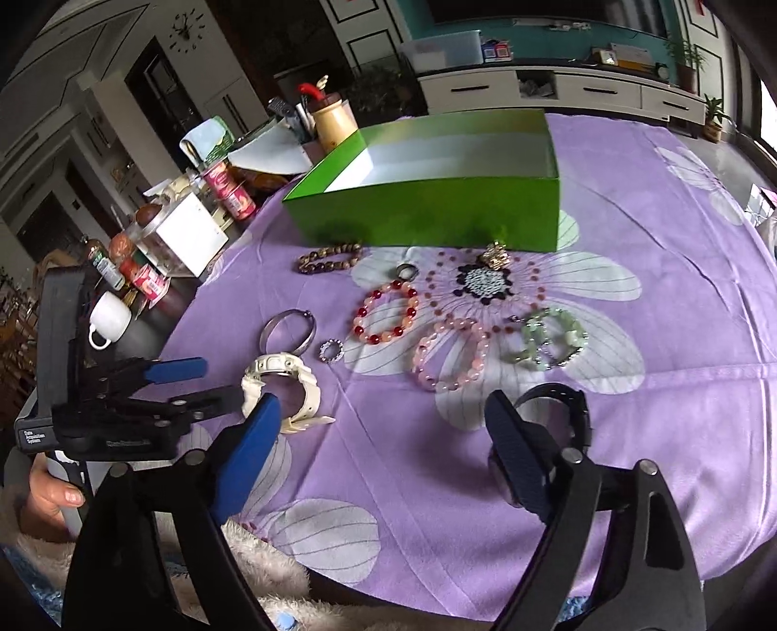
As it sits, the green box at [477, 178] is 7.3 cm tall.
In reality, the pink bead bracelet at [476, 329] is 4.9 cm wide.
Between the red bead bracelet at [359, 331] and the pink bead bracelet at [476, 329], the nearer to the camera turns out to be the pink bead bracelet.
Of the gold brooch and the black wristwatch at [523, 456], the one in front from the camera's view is the black wristwatch.
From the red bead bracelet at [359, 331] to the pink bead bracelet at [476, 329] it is 9.2 cm.
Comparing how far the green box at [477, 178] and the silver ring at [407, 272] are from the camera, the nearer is the green box.
